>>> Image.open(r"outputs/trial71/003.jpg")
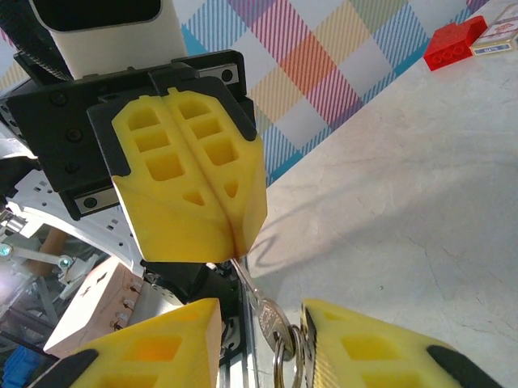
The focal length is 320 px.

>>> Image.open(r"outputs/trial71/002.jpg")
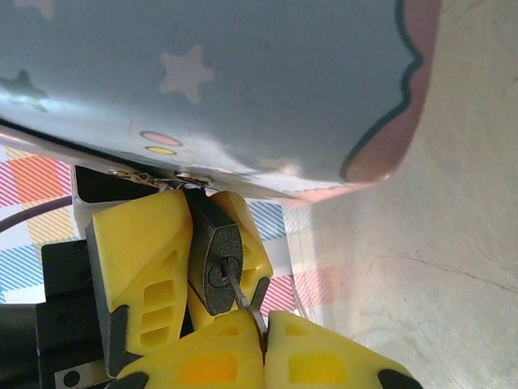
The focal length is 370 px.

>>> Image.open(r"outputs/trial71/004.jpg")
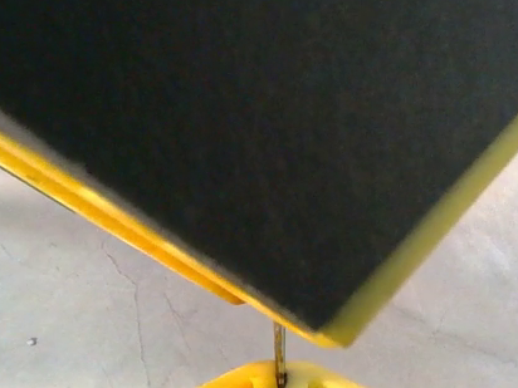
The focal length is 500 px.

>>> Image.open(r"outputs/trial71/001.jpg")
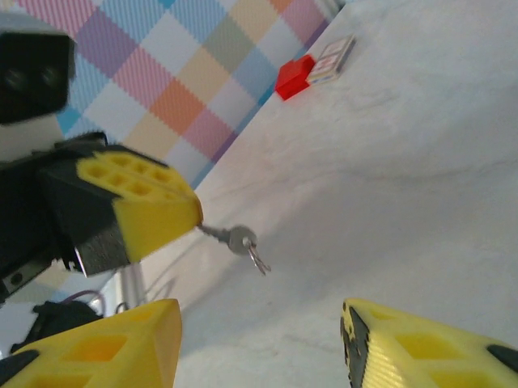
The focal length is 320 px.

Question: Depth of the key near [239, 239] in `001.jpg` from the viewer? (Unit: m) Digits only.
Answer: 0.163

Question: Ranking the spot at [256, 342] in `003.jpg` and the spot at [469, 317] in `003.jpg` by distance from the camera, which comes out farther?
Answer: spot at [256, 342] in `003.jpg`

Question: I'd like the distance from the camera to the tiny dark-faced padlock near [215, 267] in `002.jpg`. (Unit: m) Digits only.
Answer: 0.110

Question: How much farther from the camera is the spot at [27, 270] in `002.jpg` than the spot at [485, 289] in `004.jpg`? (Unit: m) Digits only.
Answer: 0.402

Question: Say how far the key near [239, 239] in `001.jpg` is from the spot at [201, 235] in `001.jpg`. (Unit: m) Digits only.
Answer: 0.393

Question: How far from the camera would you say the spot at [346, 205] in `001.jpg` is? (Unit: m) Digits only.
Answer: 0.352

